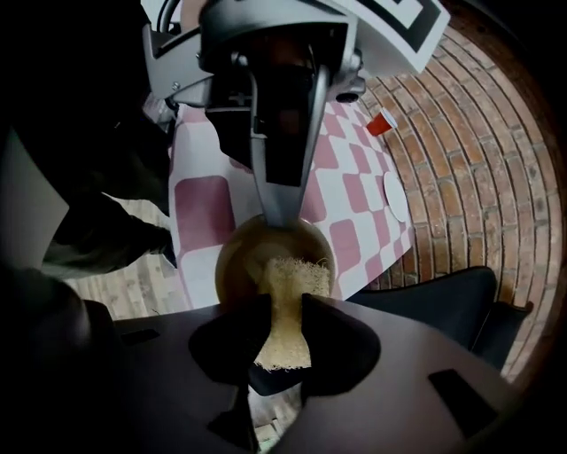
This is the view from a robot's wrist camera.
Question: hey which is further back, the spot at (395,238) or the spot at (222,281)
Reply in plain English.
Answer: Between the spot at (395,238) and the spot at (222,281), the one lying at greater depth is the spot at (395,238).

Question: hey which is further back, the yellow scrubbing sponge seen at (286,292) or the spot at (367,196)
Reply in plain English.
Answer: Between the yellow scrubbing sponge seen at (286,292) and the spot at (367,196), the one lying at greater depth is the spot at (367,196).

Question: hey which is further back, the spot at (169,232) or the bowl seen at (244,252)
Reply in plain English.
Answer: Between the spot at (169,232) and the bowl seen at (244,252), the one lying at greater depth is the spot at (169,232).

Question: hey which is further back, the spot at (173,163) or the spot at (271,223)
Reply in plain English.
Answer: Between the spot at (173,163) and the spot at (271,223), the one lying at greater depth is the spot at (173,163).

Question: What distance separates the spot at (276,346) from the camera (mm)? Reply in plain English.
Answer: The spot at (276,346) appears at a camera distance of 85 mm.

Question: Length of the straight line joining the yellow scrubbing sponge seen at (286,292) and the bowl seen at (244,252) (mm)? Reply in plain English.
Answer: The straight-line distance between the yellow scrubbing sponge seen at (286,292) and the bowl seen at (244,252) is 51 mm.

